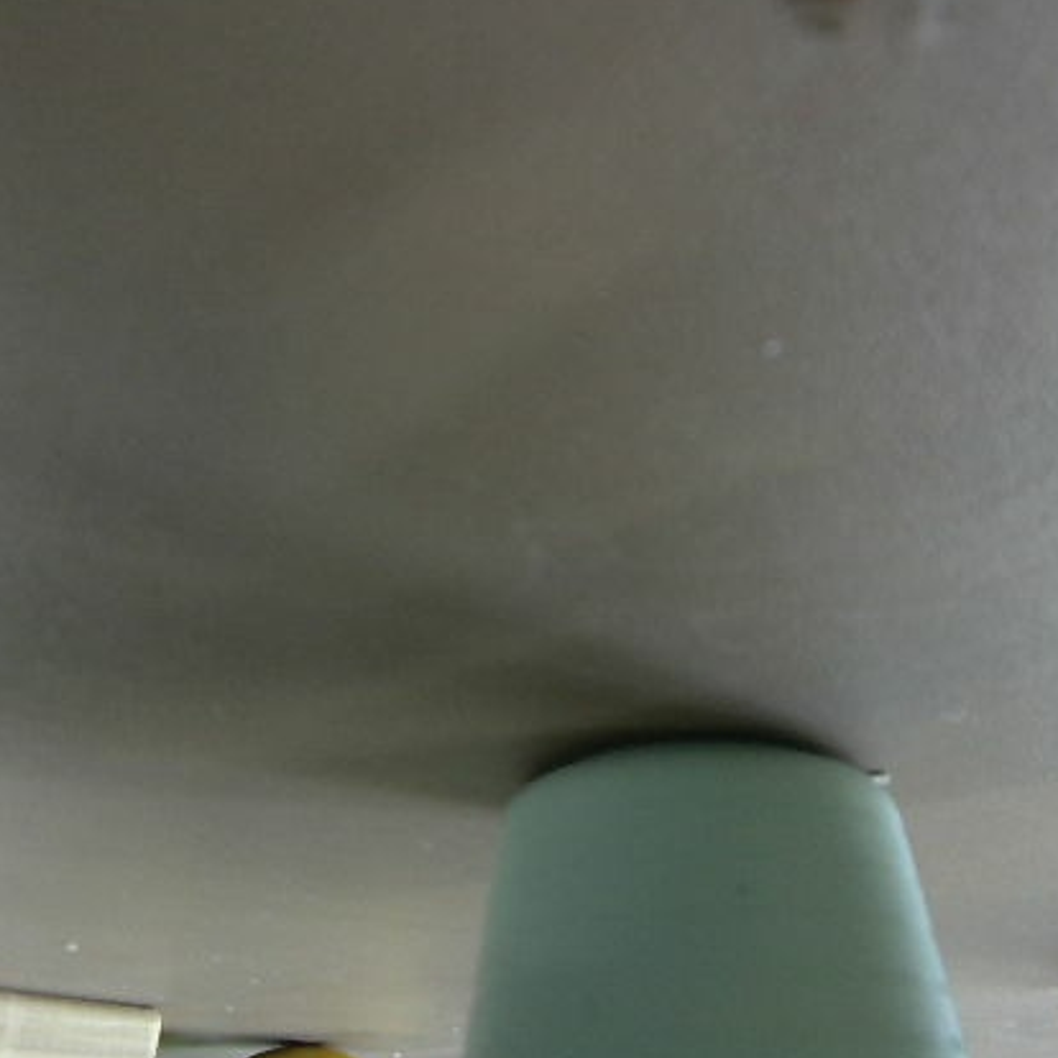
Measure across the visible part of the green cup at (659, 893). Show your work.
Actual size: about 5.6 cm
Edges: (491, 893), (921, 893)
Size in the image = 921 - 491 = 430 px
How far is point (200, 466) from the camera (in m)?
0.097
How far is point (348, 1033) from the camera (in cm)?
43.4
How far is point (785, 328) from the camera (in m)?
0.083
